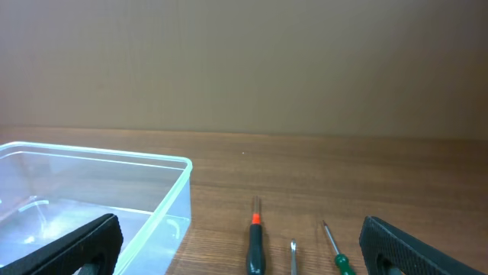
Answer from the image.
<question>in my own camera frame should I move up or down so I'm pointing straight at the screwdriver at <341, 260></question>
<answer>Down</answer>
<question>Is the screwdriver at <341, 260> still farther away than 11 inches along the line the tool tip is pointing? (yes/no)</question>
<answer>No</answer>
<question>Does the end effector need a leftward or rightward shift to align with the screwdriver at <341, 260>?</question>
<answer>Right</answer>
